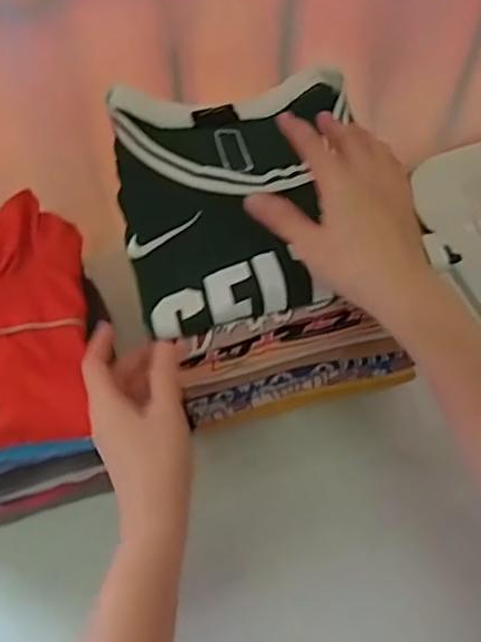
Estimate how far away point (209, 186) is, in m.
0.47
